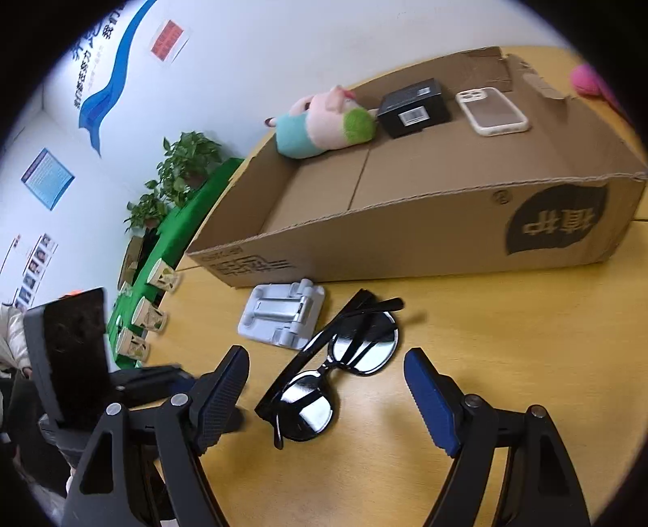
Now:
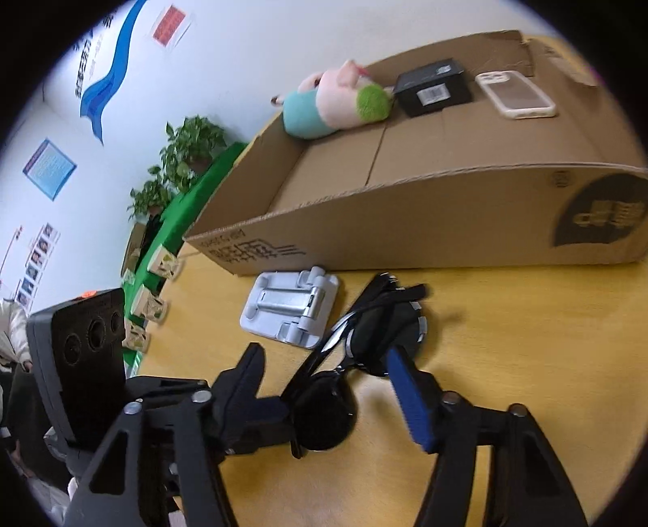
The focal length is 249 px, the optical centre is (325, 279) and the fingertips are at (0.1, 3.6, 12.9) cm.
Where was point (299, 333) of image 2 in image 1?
[290, 336]
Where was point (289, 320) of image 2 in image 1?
[281, 325]
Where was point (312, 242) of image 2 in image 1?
[302, 257]
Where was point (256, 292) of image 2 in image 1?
[252, 302]
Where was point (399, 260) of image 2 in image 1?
[378, 272]
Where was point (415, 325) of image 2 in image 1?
[392, 329]
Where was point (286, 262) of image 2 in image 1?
[278, 275]
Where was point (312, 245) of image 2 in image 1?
[302, 259]
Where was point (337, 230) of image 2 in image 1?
[320, 247]
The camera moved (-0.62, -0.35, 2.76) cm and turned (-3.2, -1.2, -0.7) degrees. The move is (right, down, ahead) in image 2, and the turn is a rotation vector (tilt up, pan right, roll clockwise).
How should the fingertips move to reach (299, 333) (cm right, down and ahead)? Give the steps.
Match in image 1: (290, 336)
Lens distortion: too large to triangulate
Estimated depth: about 19.1 cm
Right of the camera = (x - centre x) * depth / focal length = (299 - 325) * 19.1 / 249 = -2.0 cm
Down from the camera = (y - centre y) * depth / focal length = (333 - 279) * 19.1 / 249 = 4.1 cm
Offset = (right, down, depth) - fingertips = (-2.0, 4.1, 19.1) - (0.1, 3.6, 12.9) = (-2.1, 0.5, 6.2) cm
Between the fingers? no
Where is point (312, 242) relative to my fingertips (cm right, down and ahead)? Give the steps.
Match in image 1: (302, 257)
Lens distortion: small
With the camera's turn undone = (302, 257) rotated by (3.2, 1.2, 0.7) degrees = (307, 243)
Shift in x = 307 - 312 = -5 px, too small to triangulate
Estimated depth: about 17.4 cm
Right of the camera = (x - centre x) * depth / focal length = (312 - 325) * 17.4 / 249 = -0.9 cm
Down from the camera = (y - centre y) * depth / focal length = (242 - 279) * 17.4 / 249 = -2.6 cm
Offset = (right, down, depth) - fingertips = (-0.9, -2.6, 17.4) - (0.1, 3.6, 12.9) = (-1.0, -6.2, 4.5) cm
Between the fingers? no
